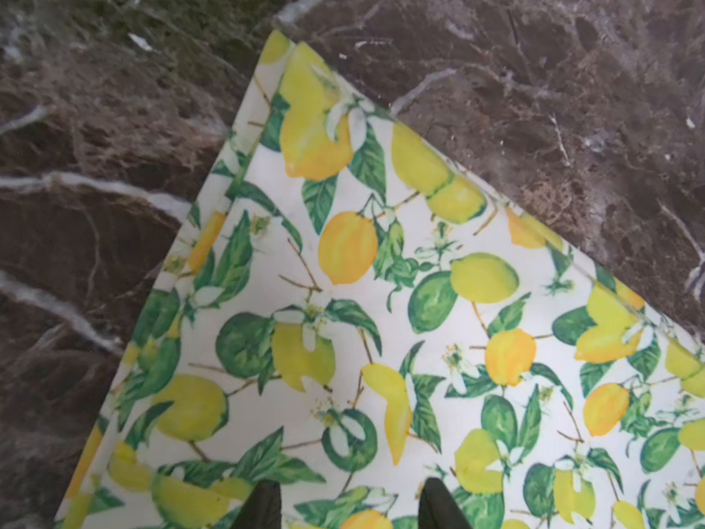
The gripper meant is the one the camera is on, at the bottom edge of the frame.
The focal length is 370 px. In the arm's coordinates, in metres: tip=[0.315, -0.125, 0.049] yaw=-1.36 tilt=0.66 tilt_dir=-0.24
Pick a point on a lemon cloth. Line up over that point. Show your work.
Lemon cloth: pixel (379, 337)
Going straight down, the gripper lands at: (317, 470)
Error right in the image ≈ 0.022 m
Error up in the image ≈ 0.040 m
Image right, in the arm's axes = (cos(yaw), sin(yaw)) = (cos(-1.36), sin(-1.36)) = (0.209, -0.978)
Image up, in the arm's axes = (-sin(yaw), cos(yaw)) = (0.978, 0.209)
Move = error right * image right + error up * image up = 0.022 * (0.209, -0.978) + 0.040 * (0.978, 0.209) = (0.044, -0.013) m
New position = tip + move = (0.315, -0.125) + (0.044, -0.013) = (0.359, -0.138) m
Distance to move = sqrt(0.044^2 + (-0.013)^2) = 0.046 m
Lined up before the move (within 0.02 m)? 0.046 >= 0.02, so no
